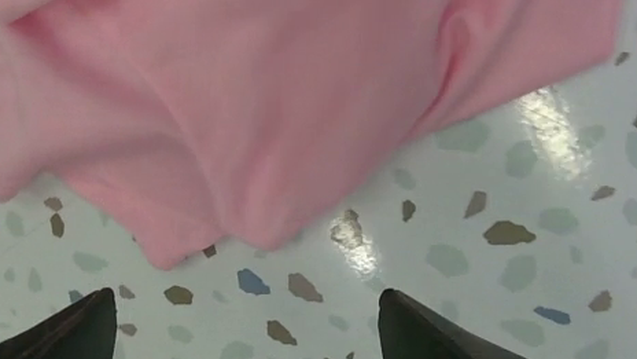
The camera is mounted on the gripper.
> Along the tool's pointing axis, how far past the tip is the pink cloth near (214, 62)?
Close to 117 mm.
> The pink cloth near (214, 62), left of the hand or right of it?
My answer: left.
